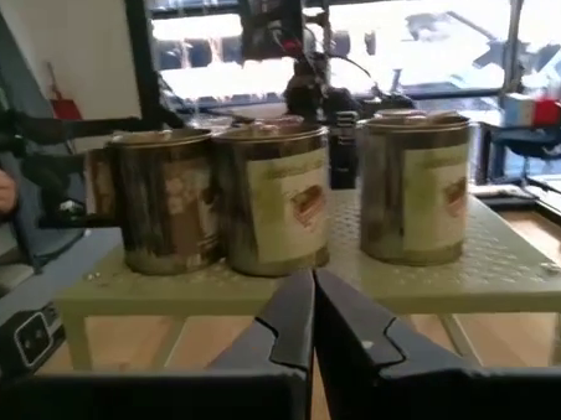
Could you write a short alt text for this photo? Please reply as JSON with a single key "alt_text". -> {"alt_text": "Metal cans with pale green labels on a greenish table, with a robot gripper in front and bright windows behind"}
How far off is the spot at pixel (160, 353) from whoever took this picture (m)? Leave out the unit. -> 0.44
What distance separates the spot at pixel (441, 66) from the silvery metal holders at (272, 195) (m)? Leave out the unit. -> 3.73
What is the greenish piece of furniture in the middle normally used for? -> Putting things on
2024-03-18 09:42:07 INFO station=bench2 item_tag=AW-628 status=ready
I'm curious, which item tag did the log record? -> AW-628
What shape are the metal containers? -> They are cylindrical.
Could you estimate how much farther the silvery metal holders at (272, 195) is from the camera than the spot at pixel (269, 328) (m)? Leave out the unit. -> 0.18
